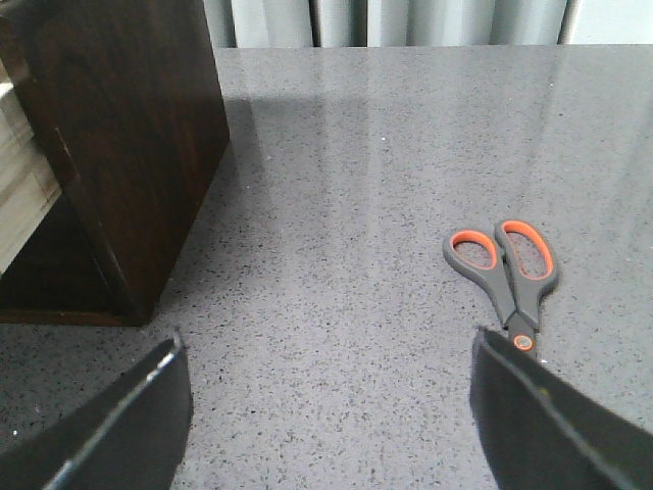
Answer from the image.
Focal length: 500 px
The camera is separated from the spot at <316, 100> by 57.9 cm.
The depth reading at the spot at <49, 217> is 27.7 cm.
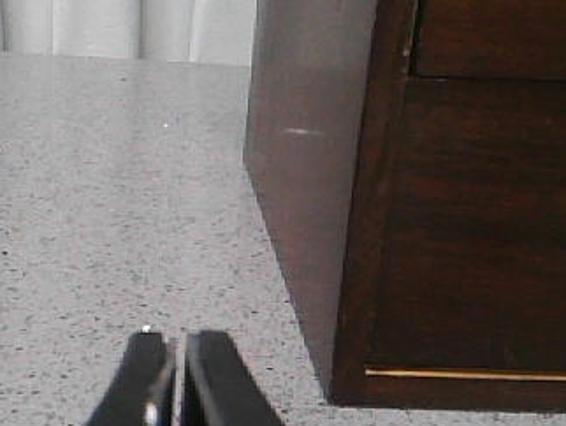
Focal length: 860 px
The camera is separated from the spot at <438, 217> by 28.4 cm.
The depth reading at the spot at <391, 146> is 27.2 cm.
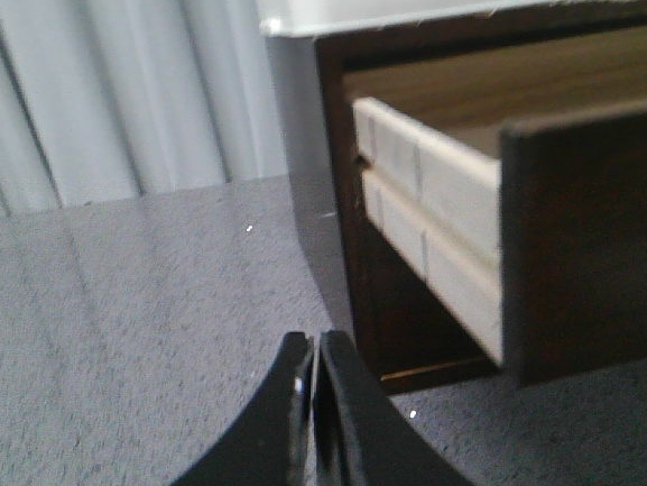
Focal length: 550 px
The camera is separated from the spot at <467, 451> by 28.8 cm.
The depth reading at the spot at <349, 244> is 28.7 cm.
